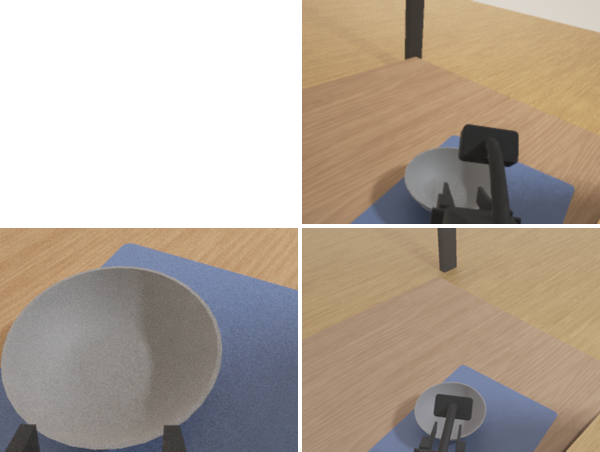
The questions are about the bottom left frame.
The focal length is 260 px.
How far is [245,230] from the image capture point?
0.367m

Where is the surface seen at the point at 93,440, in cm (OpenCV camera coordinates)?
(-3.6, 6.3, 16.2)

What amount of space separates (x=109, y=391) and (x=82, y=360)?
4.1 centimetres

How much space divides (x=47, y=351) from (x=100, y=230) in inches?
9.23

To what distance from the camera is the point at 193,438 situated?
201 millimetres

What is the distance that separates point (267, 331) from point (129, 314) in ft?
0.445

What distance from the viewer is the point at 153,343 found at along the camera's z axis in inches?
9.70

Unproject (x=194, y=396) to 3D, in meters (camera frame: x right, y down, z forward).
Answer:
(0.030, 0.038, 0.179)

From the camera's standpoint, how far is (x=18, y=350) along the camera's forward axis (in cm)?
19.9

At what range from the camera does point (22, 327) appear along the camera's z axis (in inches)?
8.16

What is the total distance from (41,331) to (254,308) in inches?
8.51

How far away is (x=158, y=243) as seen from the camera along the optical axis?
0.352 m

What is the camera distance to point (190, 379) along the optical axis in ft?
0.663

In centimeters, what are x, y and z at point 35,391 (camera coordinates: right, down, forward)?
(-8.7, 4.0, 19.1)

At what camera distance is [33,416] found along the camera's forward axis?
0.538ft

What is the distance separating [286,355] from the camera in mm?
245
